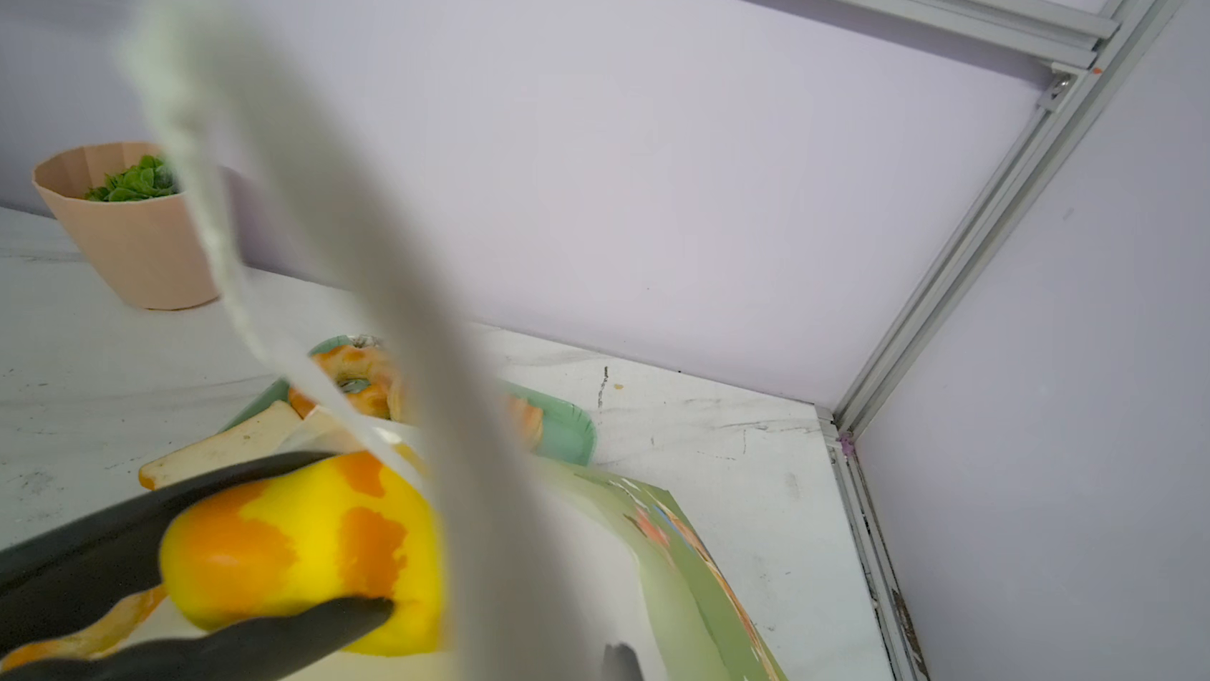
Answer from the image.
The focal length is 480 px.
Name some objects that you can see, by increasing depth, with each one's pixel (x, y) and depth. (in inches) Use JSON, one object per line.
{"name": "green leafy plant", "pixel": [151, 177], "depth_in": 18.3}
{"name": "green plastic tray", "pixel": [570, 435], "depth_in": 19.8}

